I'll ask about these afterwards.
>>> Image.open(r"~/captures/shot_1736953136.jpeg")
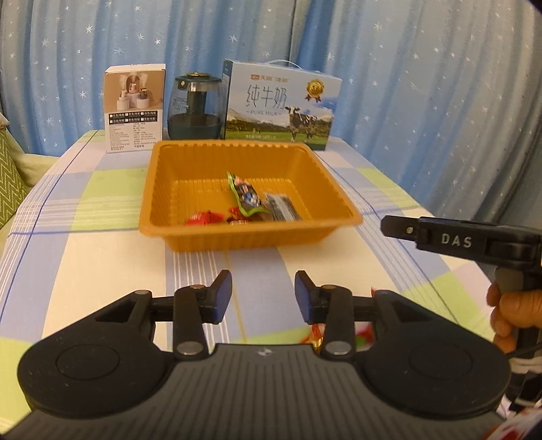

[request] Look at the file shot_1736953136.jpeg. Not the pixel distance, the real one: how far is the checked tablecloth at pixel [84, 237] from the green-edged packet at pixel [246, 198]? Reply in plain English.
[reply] Just about 24.2 cm.
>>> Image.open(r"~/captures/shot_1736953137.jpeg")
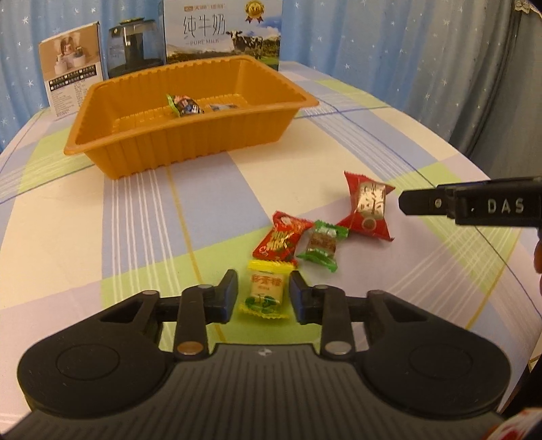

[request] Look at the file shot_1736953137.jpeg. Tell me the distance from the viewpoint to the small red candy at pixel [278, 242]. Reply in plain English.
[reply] Roughly 18.1 cm.
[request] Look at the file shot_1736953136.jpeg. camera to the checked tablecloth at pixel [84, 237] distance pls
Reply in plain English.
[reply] Its depth is about 28.6 cm.
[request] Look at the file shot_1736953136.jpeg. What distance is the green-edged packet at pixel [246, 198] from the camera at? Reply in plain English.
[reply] Around 36.5 cm.
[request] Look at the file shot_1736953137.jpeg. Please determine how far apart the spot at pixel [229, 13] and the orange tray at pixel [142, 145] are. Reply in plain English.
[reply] Straight line: 42.0 cm.
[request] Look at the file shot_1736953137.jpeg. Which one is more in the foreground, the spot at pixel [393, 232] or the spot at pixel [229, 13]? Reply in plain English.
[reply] It looks like the spot at pixel [393, 232] is nearer.
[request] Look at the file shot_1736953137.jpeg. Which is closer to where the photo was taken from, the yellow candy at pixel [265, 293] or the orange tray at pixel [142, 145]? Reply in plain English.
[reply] That's the yellow candy.
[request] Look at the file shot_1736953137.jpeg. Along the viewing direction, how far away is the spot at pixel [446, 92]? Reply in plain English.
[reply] It's about 79.0 cm away.
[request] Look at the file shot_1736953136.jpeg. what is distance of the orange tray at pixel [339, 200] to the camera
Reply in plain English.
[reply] About 35.3 cm from the camera.
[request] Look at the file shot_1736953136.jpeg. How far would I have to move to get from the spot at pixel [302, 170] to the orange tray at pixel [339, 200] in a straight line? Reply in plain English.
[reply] 11.3 cm
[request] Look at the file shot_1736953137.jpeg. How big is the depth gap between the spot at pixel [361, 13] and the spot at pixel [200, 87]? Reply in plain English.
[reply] 23.8 cm more distance.
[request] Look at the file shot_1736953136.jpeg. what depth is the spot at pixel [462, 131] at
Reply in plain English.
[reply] 80.2 cm or so.
